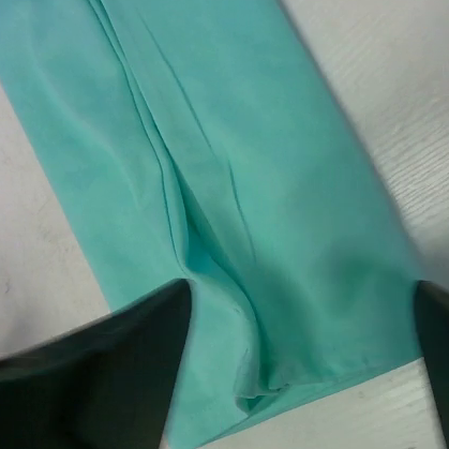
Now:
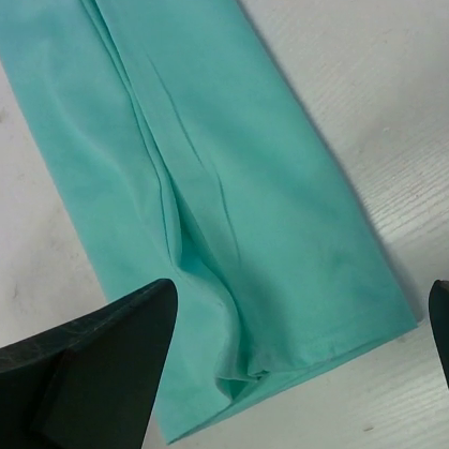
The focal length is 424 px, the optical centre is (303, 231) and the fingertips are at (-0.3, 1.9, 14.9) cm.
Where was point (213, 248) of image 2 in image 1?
[225, 243]
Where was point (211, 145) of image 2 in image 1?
[220, 124]
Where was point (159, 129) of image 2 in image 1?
[159, 106]
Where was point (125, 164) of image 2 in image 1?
[120, 146]
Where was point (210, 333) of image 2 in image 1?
[224, 340]
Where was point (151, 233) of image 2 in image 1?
[153, 224]
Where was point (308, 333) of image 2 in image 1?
[335, 340]
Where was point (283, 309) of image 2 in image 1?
[307, 313]
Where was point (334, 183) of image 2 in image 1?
[357, 166]
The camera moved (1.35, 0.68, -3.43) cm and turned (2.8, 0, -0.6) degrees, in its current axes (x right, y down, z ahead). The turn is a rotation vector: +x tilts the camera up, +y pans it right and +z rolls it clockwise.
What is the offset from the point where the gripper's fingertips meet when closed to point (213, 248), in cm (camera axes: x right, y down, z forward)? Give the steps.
Same point in image 1: (225, 243)
Lens distortion: small
Without the rotation = (225, 243) rotated by (-2.8, 0, 0.6) degrees = (225, 263)
Parallax in y = 263 - 248 = 15 px
Pixels from centre = 263 - 231 = 32 px
Depth = (focal length * move down - pixels from centre * move ahead) / parallax = (424 * 0.68 - 32 * (-3.43)) / 15 = (288.32 - (-109.76)) / 15 = 398.08 / 15 = 26.5 cm
Right of the camera = (x - centre x) * depth / focal length = (213 - 303) * 26.5 / 424 = -5.6 cm
Down from the camera = (y - centre y) * depth / focal length = (248 - 231) * 26.5 / 424 = 1.1 cm
Offset = (right, down, depth) - fingertips = (-5.6, 1.1, 26.5) - (-0.3, 1.9, 14.9) = (-5.3, -0.8, 11.6) cm
Between the fingers? no
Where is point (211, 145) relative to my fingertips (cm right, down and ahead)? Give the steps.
Same point in image 1: (220, 124)
Lens distortion: small
Without the rotation = (220, 124) rotated by (-2.8, 0, 0.6) degrees = (222, 145)
Parallax in x = 222 - 211 = 11 px
Pixels from centre = 222 - 303 = -81 px
Depth = (focal length * move right - pixels from centre * move ahead) / parallax = (424 * 1.35 - (-81) * (-3.43)) / 11 = (572.4 - 277.83) / 11 = 294.57 / 11 = 26.8 cm
Right of the camera = (x - centre x) * depth / focal length = (211 - 303) * 26.8 / 424 = -5.8 cm
Down from the camera = (y - centre y) * depth / focal length = (145 - 231) * 26.8 / 424 = -5.4 cm
Offset = (right, down, depth) - fingertips = (-5.8, -5.4, 26.8) - (-0.3, 1.9, 14.9) = (-5.5, -7.3, 11.9) cm
Between the fingers? no
